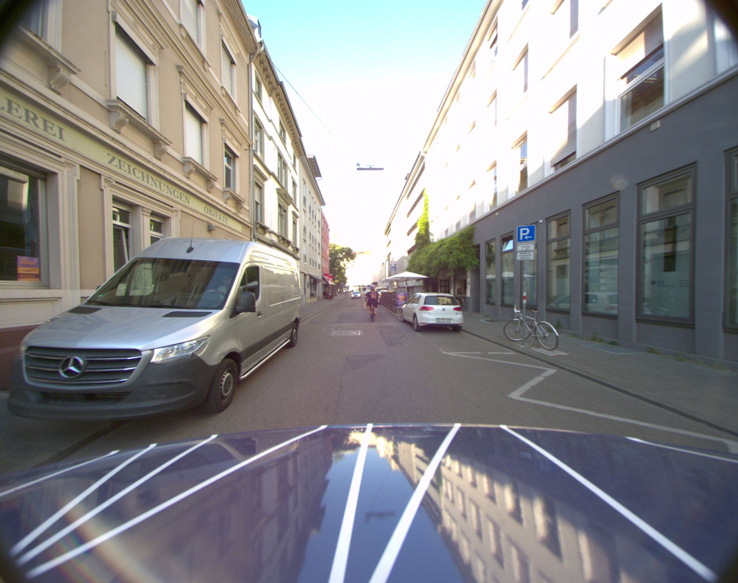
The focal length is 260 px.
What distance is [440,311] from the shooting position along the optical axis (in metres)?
9.13

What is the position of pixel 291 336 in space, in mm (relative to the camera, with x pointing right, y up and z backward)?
(-2150, -1138, -7037)

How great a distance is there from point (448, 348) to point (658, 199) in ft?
19.8

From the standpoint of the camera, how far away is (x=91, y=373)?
2.47 meters

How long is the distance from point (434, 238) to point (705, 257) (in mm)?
17623

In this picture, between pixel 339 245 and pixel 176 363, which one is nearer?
pixel 176 363

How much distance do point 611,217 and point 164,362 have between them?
1045cm

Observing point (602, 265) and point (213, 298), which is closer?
point (213, 298)

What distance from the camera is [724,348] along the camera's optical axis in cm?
459

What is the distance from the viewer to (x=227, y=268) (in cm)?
403

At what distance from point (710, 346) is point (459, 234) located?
11.4m

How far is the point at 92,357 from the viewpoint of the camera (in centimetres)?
252

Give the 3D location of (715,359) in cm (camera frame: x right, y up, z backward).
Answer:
(619, -116, -465)

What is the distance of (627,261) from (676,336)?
1.86m

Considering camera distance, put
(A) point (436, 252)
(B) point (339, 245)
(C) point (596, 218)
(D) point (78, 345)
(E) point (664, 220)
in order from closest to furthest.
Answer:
(D) point (78, 345), (E) point (664, 220), (C) point (596, 218), (A) point (436, 252), (B) point (339, 245)

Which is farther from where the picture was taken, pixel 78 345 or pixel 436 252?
pixel 436 252

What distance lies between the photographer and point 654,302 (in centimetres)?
589

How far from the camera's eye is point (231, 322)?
145 inches

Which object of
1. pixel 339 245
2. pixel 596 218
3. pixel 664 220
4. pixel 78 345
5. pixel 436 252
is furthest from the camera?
pixel 339 245

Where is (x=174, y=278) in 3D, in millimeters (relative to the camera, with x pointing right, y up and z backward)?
(-3644, 300, -4813)

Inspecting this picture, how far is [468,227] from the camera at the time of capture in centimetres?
1493

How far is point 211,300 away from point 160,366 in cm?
203

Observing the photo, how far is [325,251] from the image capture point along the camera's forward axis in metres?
41.2
